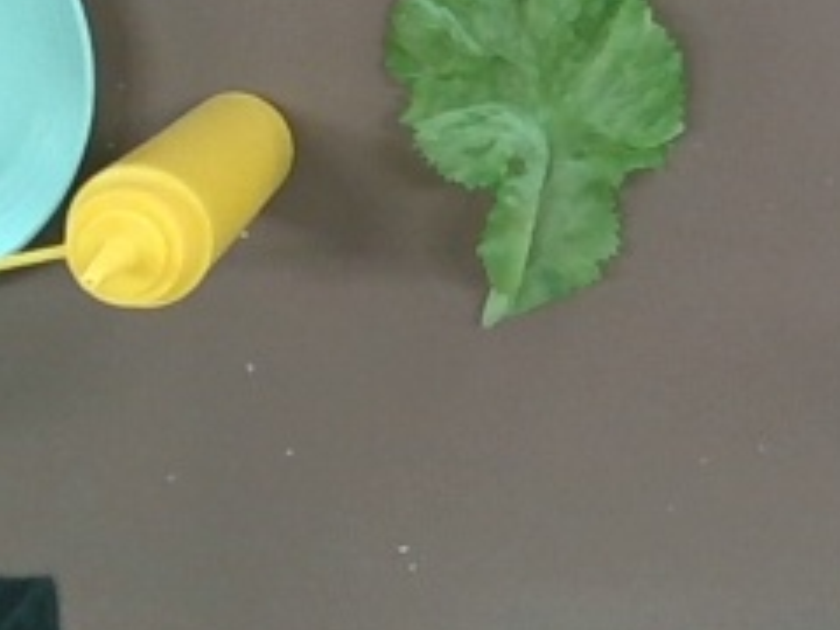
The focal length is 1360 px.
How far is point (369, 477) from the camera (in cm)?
59.8
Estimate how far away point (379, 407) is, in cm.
59.1
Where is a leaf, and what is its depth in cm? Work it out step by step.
Position in the image: (533, 57)
Edge pixels: (426, 154), (677, 55)
Size in the image = √((677 − 426)² + (154 − 55)²) = 270 px
True size ≈ 10.8 cm
Depth = focal length × true size ÷ size in the image = 1360 × 10.8 ÷ 270 = 54.4 cm
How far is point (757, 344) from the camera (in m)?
0.580
